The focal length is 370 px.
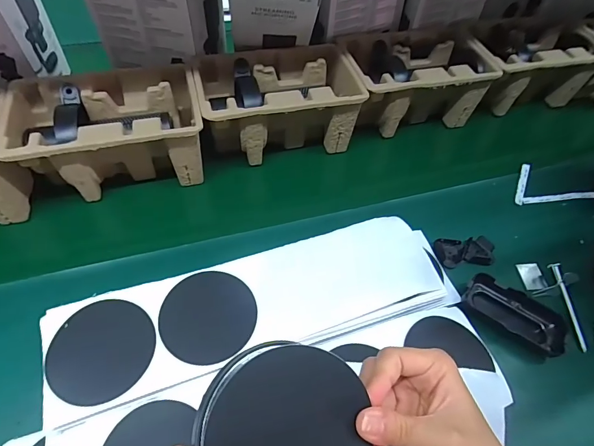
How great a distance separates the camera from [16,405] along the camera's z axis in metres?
0.359

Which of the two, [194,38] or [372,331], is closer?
[372,331]

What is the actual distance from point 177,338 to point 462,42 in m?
0.628

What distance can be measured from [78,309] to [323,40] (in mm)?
521

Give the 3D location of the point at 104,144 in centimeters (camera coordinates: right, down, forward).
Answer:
(-22.0, -9.0, 42.5)

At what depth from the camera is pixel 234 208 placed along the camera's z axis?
24.34 inches

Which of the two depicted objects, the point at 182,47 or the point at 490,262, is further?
the point at 182,47

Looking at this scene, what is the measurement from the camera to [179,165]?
0.498m

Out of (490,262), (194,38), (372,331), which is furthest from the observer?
(194,38)

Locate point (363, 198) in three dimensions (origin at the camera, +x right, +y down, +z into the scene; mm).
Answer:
(120, -44, 671)

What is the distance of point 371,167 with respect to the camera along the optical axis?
0.651m

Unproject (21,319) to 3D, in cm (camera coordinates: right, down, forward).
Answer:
(-30.2, 10.5, 40.8)

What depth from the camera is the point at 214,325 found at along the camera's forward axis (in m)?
0.370

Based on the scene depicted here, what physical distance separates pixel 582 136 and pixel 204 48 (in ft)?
2.308

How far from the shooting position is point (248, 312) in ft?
1.236

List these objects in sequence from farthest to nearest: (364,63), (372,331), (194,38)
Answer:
(364,63), (194,38), (372,331)

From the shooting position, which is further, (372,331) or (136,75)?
(136,75)

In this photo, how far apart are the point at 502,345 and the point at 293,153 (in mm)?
389

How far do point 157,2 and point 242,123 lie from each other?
20.6 centimetres

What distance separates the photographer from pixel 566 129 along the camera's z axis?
0.727 meters

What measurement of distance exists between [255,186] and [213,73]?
0.181 m

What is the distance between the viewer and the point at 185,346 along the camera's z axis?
356 millimetres

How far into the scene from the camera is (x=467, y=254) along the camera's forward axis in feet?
1.553
